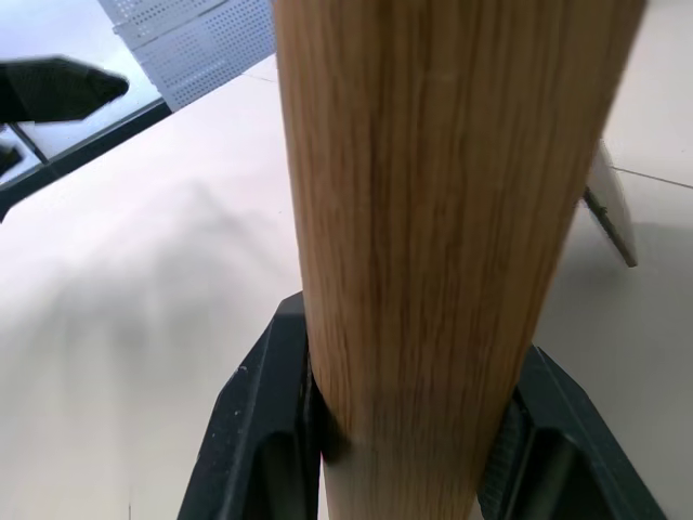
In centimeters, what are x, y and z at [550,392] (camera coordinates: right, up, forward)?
(3.1, -1.9, 6.2)

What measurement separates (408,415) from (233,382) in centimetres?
2.5

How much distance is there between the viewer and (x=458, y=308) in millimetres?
50

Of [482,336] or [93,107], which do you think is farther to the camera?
[93,107]

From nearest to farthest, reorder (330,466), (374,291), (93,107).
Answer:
(374,291), (330,466), (93,107)

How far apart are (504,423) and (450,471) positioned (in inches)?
0.46

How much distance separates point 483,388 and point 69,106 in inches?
8.74

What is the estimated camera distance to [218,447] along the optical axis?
0.06 m

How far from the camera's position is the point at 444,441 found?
6.1 cm

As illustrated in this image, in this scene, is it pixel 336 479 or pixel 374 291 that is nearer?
pixel 374 291

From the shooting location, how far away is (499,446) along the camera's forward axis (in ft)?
0.21

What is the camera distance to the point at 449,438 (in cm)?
6.1

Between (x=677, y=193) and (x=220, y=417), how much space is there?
8.61 inches

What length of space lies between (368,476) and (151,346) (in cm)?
21.0

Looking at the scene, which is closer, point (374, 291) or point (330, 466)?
point (374, 291)

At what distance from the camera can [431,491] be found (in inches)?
2.68

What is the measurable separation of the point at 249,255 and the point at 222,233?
0.155 ft

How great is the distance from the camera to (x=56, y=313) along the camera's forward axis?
312 millimetres

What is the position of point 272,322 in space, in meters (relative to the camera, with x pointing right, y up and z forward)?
(-0.011, -0.010, 0.070)

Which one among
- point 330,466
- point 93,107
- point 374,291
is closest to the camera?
point 374,291

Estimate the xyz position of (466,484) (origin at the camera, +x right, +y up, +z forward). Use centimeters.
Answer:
(2.0, -3.6, 6.8)

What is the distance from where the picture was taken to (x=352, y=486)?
0.227ft

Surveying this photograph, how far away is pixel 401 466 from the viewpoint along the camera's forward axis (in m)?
0.06
